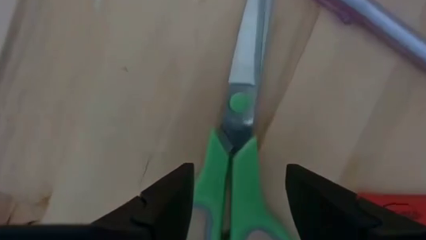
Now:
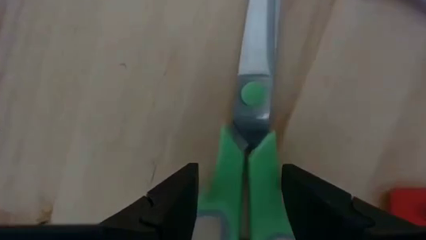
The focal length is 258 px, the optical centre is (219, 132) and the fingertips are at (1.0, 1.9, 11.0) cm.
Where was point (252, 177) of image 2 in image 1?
[234, 176]
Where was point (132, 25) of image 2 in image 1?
[136, 34]
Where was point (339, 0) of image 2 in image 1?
[317, 27]
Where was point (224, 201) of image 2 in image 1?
[210, 197]
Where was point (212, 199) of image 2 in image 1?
[199, 195]
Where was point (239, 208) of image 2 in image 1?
[223, 203]
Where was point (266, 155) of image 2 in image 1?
[248, 157]
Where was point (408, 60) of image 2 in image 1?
[373, 82]
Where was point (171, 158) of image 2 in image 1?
[164, 156]
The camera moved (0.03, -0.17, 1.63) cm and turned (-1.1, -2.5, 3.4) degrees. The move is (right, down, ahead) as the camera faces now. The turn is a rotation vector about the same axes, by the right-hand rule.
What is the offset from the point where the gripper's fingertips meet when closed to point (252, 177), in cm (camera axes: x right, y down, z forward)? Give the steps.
In image 1: (234, 176)
Lens distortion: small
Corrected for the turn = (234, 176) rotated by (1.1, 2.5, -3.4) degrees = (248, 170)
Disparity in y = 170 − 177 = -7 px, too small to triangulate
Depth ≈ 11.6 cm
Right of the camera = (x − centre x) × depth / focal length = (252 − 219) × 11.6 / 258 = 1.5 cm
Down from the camera = (y − centre y) × depth / focal length = (177 − 132) × 11.6 / 258 = 2.0 cm
Offset = (right, down, depth) − fingertips = (1.5, 2.0, 11.6) − (1.0, 1.9, 11.0) = (0.5, 0.1, 0.6) cm
Between the fingers? maybe
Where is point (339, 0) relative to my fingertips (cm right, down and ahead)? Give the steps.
In image 1: (317, 27)
Lens distortion: small
Corrected for the turn = (317, 27) rotated by (1.1, 2.5, -3.4) degrees = (324, 13)
Disparity in x = 324 − 339 = -15 px
Pixels from centre = 324 − 219 = 105 px
Depth = (focal length × move right − pixels from centre × move ahead) / disparity = (258 × 0.03 − 105 × 1.63) / (-15) = (7.74 − 171.15) / (-15) = -163.41 / (-15) = 10.9 cm
Right of the camera = (x − centre x) × depth / focal length = (339 − 219) × 10.9 / 258 = 5.1 cm
Down from the camera = (y − centre y) × depth / focal length = (0 − 132) × 10.9 / 258 = -5.6 cm
Offset = (right, down, depth) − fingertips = (5.1, -5.6, 10.9) − (1.0, 1.9, 11.0) = (4.1, -7.5, -0.1) cm
Between the fingers? no
